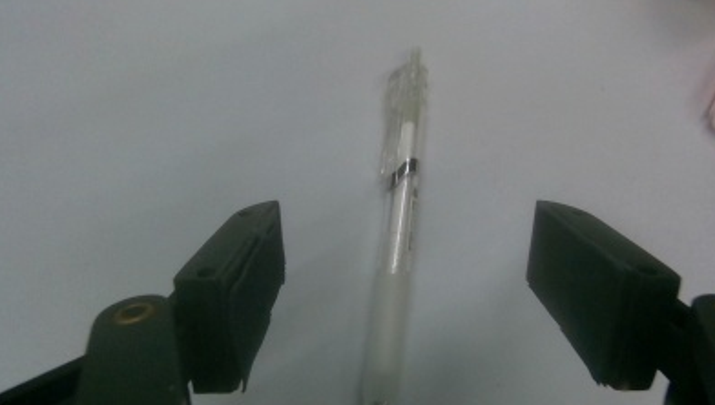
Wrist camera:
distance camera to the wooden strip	Not found
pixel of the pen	(396, 249)
